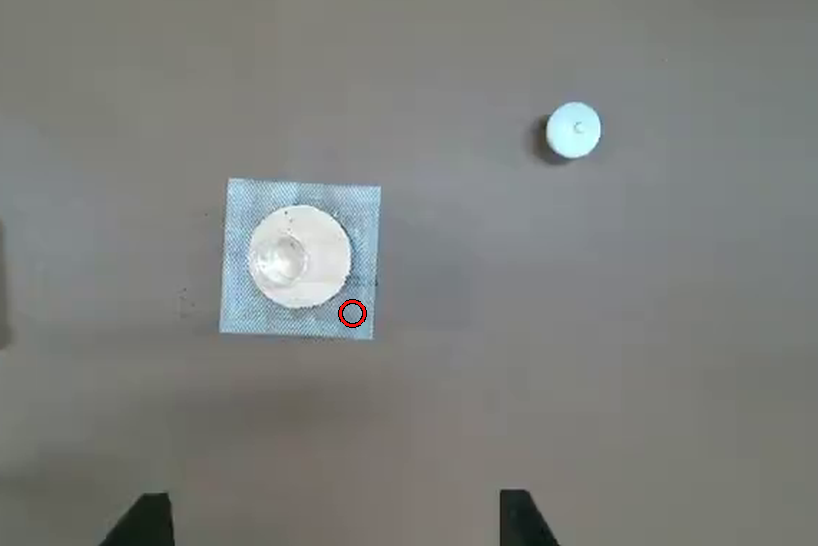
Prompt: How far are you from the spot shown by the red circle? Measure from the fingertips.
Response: 12.0 inches, roughly.

